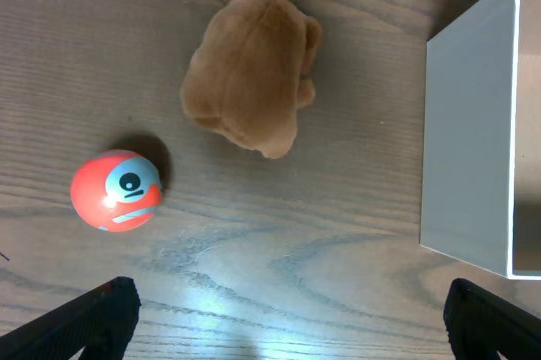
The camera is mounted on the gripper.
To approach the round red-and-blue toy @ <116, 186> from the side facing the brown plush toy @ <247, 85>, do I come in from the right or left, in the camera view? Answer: right
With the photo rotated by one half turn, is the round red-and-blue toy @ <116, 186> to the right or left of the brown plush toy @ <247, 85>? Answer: right
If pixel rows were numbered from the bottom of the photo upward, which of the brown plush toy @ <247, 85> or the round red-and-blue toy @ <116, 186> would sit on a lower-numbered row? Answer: the round red-and-blue toy
